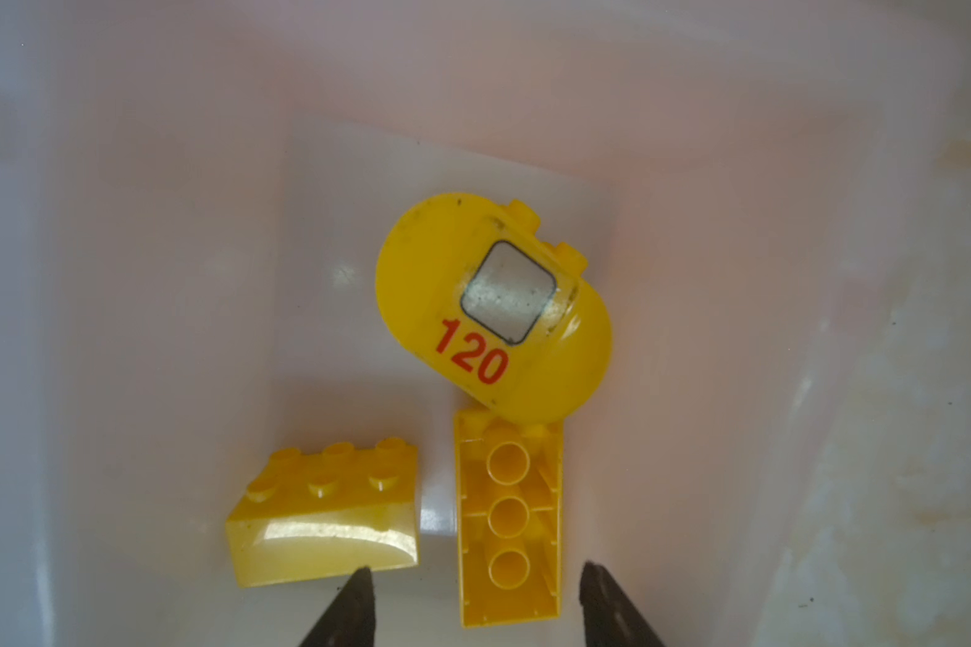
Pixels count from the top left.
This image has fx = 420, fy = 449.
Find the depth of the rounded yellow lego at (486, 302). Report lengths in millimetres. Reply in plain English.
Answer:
From the lens, the rounded yellow lego at (486, 302) is about 99 millimetres away.
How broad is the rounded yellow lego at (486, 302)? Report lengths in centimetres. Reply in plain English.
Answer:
From the image, the width of the rounded yellow lego at (486, 302) is estimated at 3.8 centimetres.
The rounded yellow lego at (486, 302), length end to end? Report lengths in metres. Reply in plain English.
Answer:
The overall length of the rounded yellow lego at (486, 302) works out to 0.062 metres.
